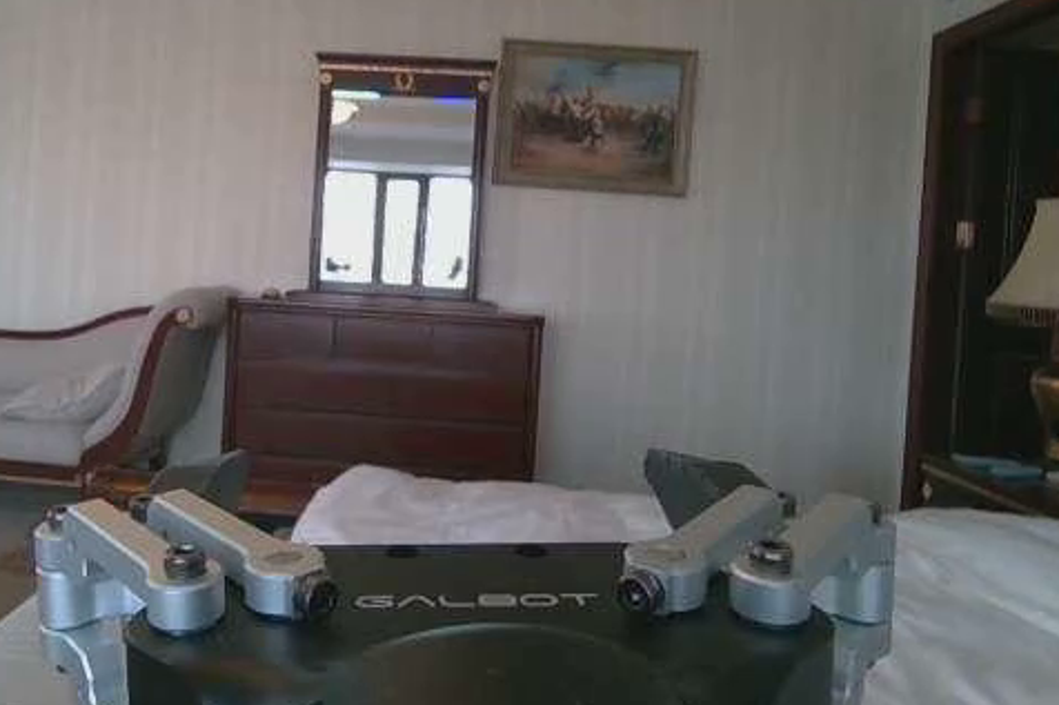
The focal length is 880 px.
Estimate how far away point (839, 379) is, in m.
3.571
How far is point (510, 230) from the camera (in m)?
3.639
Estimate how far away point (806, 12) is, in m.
3.580
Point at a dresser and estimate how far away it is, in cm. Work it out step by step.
Location: (421, 388)
Endpoints: (227, 400), (536, 414)
Span in the image = √((536 − 227)² + (414 − 400)²) = 309 px
True span ≈ 112.7 cm
Distance from the camera = focal length × true span / span in the image = 880 × 112.7 / 309 = 321.0 cm
